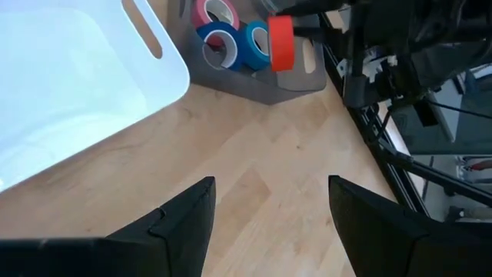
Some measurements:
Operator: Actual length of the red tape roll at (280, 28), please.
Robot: 56 millimeters.
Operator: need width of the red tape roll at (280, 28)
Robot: 26 millimeters.
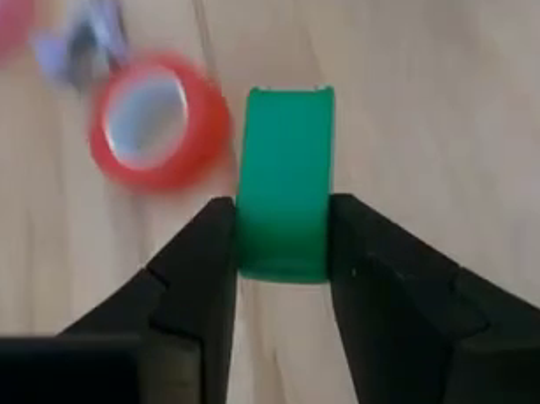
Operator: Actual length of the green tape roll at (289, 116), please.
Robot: 36 millimeters.
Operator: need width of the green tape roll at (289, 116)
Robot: 17 millimeters.
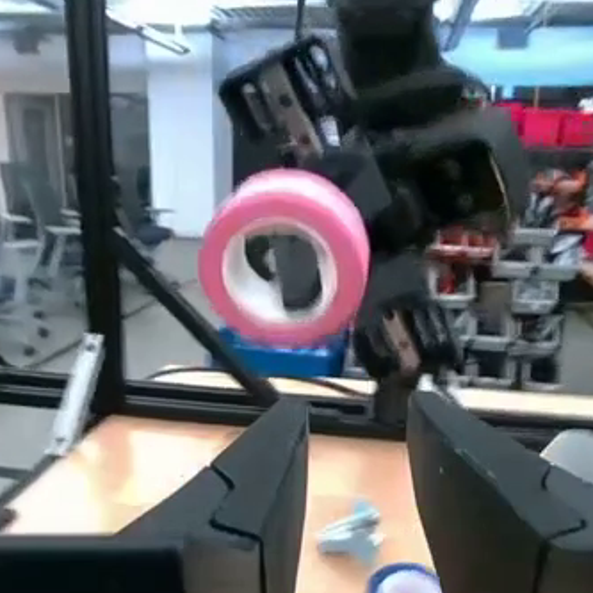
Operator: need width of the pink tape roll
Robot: 60 millimeters.
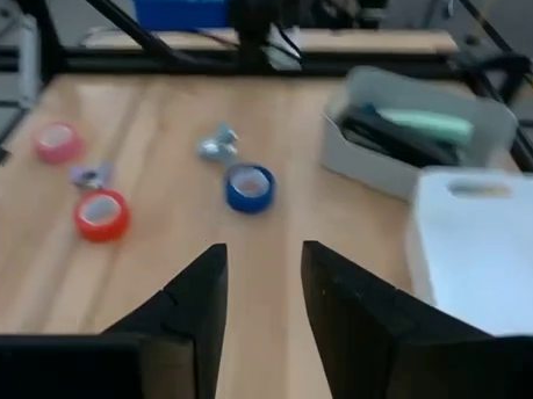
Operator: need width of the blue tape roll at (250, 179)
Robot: 57 millimeters.
